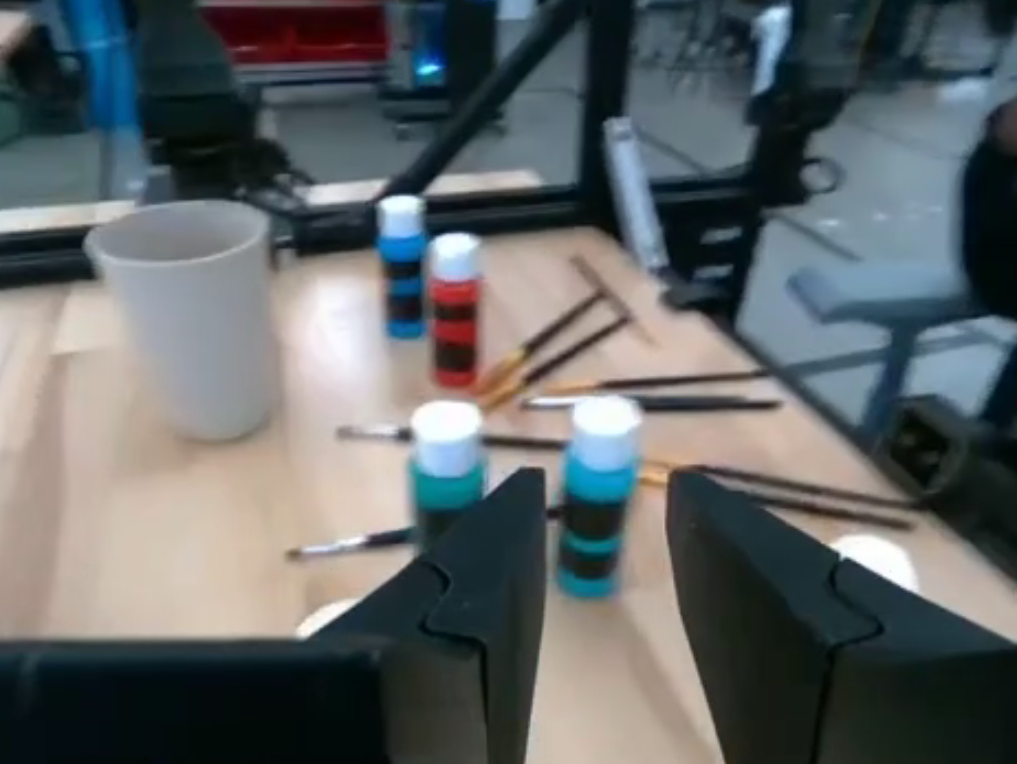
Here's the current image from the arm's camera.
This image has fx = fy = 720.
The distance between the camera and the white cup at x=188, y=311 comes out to three hundred fifty-six millimetres.
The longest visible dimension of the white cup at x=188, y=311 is one hundred thirty-five millimetres.
